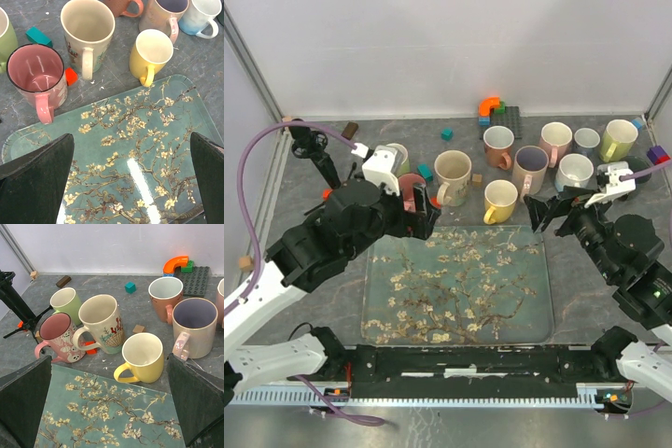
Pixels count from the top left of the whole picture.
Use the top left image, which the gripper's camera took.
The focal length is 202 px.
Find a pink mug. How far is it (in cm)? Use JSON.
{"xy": [38, 74], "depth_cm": 41.7}
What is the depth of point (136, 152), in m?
0.44
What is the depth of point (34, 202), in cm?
8.9
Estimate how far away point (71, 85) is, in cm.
44.9
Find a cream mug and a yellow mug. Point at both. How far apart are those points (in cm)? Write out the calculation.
Cream mug: pixel (87, 25), depth ≈ 41.3 cm
Yellow mug: pixel (151, 49), depth ≈ 45.5 cm
Offset across the image ≈ 14.0 cm
Depth offset = 45.5 - 41.3 = 4.2 cm
Total distance = sqrt(offset across the image^2 + depth offset^2) = sqrt(14.0^2 + 4.2^2) = 14.6 cm
